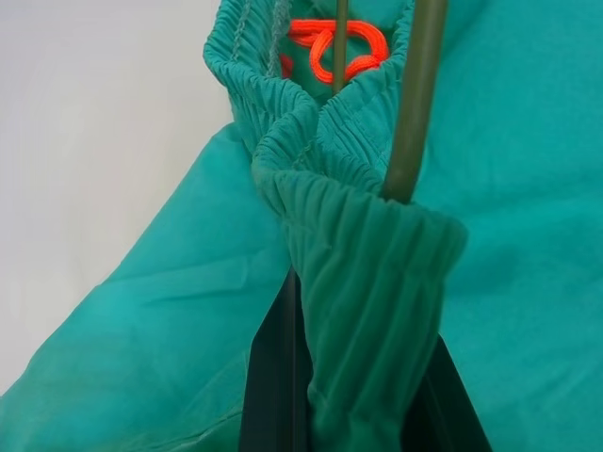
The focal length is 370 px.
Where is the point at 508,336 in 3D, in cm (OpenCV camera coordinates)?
(7.7, 4.0, 13.7)

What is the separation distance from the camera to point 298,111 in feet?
0.291

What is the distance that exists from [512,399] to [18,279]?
24.0 centimetres

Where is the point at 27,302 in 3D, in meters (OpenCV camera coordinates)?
(-0.142, 0.038, 0.190)

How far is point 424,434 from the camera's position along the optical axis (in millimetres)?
57

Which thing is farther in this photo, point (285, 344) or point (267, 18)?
point (267, 18)

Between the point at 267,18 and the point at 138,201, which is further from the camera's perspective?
the point at 138,201

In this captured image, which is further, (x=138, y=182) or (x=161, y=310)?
(x=138, y=182)

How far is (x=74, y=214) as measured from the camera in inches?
7.97

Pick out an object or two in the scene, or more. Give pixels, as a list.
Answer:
- shorts [358,273]

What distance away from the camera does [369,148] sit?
10.4 centimetres

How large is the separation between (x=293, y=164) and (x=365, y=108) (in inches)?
1.41

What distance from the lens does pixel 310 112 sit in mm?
89

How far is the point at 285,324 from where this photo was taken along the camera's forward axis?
6.6 cm

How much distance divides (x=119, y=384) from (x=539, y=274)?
0.519 ft

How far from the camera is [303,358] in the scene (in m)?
0.063

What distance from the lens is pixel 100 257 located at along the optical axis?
0.183 m
